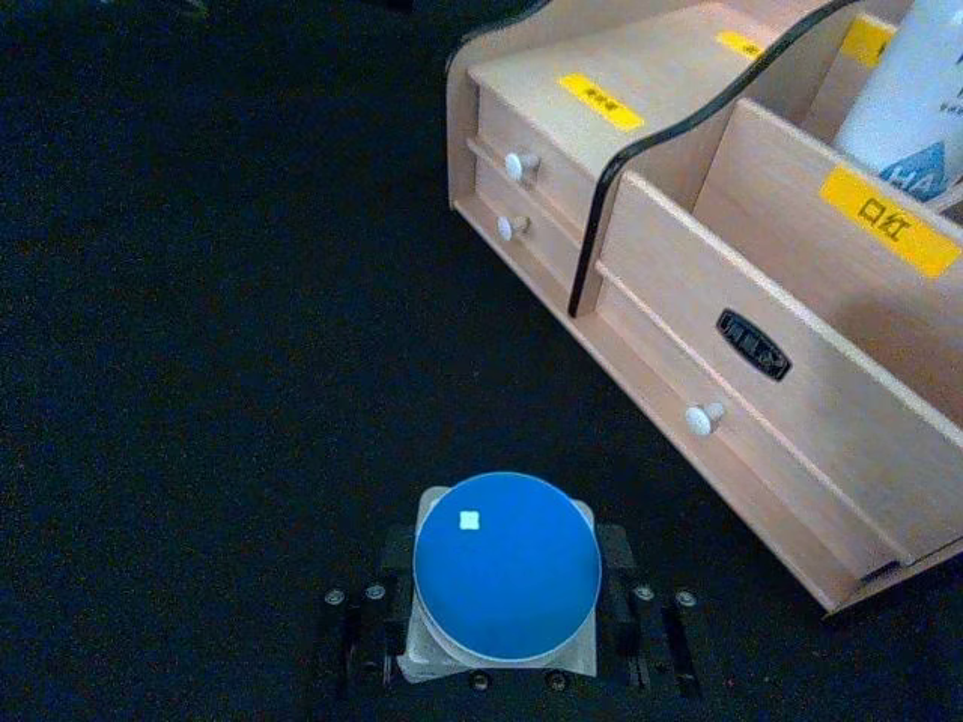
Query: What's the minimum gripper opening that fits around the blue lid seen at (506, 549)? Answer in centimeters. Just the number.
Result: 4.7
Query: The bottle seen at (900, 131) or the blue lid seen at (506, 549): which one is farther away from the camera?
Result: bottle
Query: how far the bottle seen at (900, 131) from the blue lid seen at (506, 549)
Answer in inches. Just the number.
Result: 7.5
